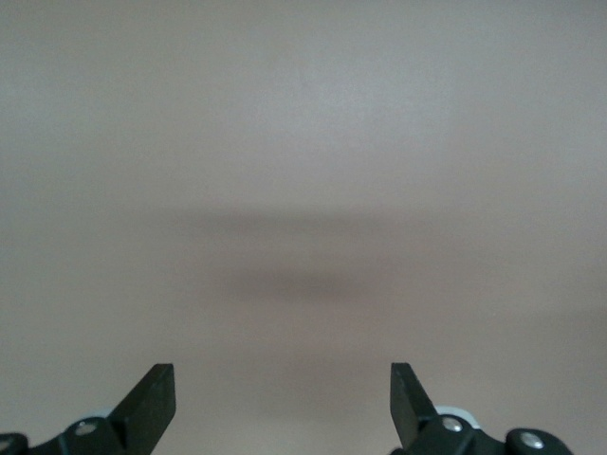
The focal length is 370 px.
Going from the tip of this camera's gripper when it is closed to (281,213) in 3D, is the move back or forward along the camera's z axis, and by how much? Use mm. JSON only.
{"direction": "forward", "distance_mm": 342}

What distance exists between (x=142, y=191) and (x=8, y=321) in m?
0.296

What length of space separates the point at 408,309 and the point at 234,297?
25.1 centimetres

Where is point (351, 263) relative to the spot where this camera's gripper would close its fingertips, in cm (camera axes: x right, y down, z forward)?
(7.4, -1.8, 35.4)

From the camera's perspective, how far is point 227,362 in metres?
0.553

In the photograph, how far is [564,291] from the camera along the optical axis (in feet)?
1.705

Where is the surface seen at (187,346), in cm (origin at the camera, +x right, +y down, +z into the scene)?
(-17.9, 17.2, 54.9)

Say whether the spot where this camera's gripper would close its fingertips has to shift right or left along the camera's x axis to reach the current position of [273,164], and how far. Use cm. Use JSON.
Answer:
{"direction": "left", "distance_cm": 3.4}

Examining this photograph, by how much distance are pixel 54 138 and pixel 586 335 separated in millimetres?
800

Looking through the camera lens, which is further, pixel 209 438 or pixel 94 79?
pixel 209 438

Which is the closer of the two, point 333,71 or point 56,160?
point 333,71

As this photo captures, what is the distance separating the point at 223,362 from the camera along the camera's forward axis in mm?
553

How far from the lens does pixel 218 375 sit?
1.831ft

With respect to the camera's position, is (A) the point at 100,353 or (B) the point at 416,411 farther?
(A) the point at 100,353

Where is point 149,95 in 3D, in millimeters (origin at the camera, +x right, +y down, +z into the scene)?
(-206, -179, 479)

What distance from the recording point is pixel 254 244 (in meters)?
0.516

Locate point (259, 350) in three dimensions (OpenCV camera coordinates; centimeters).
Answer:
(-7.0, 17.7, 54.8)

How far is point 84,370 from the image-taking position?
1.841 feet

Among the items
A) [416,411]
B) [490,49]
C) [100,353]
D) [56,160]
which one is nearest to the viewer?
[416,411]

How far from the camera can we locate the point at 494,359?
54.3cm

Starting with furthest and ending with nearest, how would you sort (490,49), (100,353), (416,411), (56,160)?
(100,353), (56,160), (490,49), (416,411)

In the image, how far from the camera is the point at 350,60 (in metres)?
0.465

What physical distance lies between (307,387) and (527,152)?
1.496ft

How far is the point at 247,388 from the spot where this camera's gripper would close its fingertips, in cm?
44.2

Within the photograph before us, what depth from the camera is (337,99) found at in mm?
475

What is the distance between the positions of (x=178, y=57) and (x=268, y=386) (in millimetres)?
481

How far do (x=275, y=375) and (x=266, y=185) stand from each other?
0.287m
